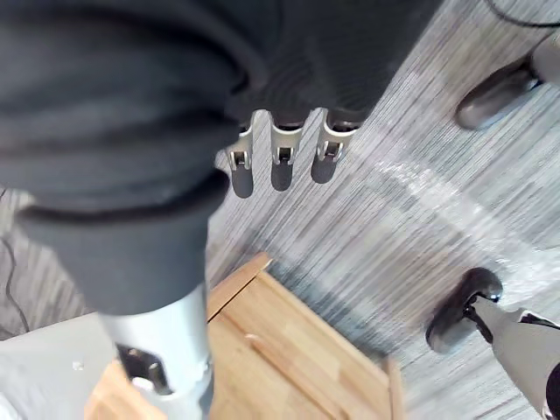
The spot at (437,367) is how far from the camera (cm)? Digits only.
Answer: 60.8
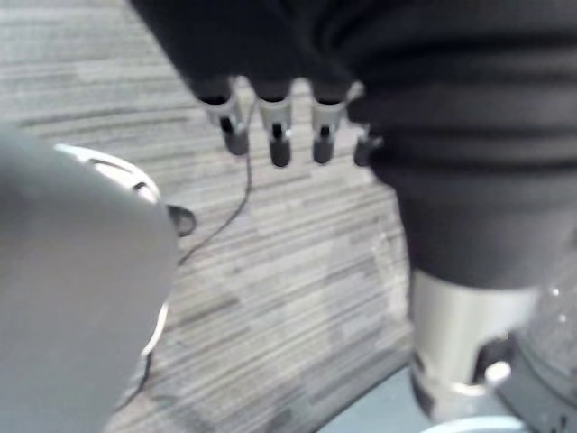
The spot at (460,145) is how far from the camera (cm)? Digits only.
Answer: 6.2
